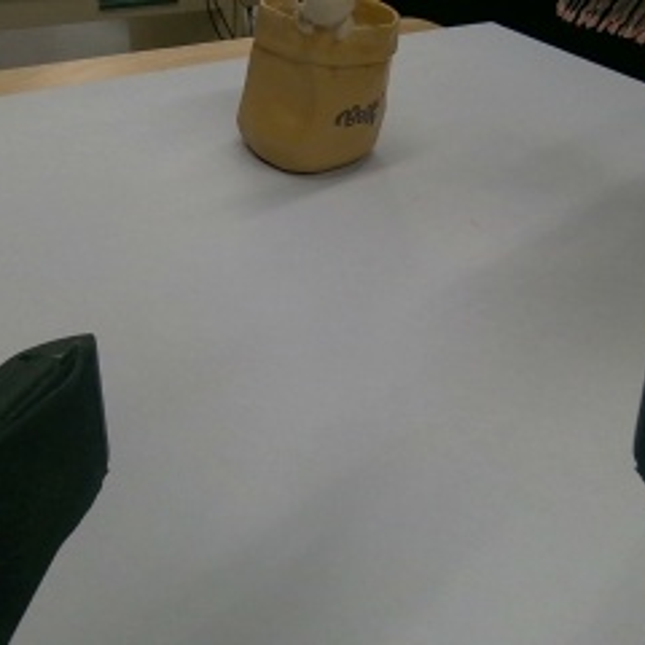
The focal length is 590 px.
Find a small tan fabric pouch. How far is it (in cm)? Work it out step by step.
Location: (318, 90)
Endpoints: (247, 71), (385, 96)
Size in the image = √((385 - 247)² + (96 - 71)²) = 140 px
Real size ≈ 7.5 cm
Distance from the camera = focal length × real size / size in the image = 590 × 7.5 / 140 = 31.6 cm
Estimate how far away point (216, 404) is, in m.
0.201
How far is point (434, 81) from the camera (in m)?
0.468
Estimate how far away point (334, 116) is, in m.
0.306
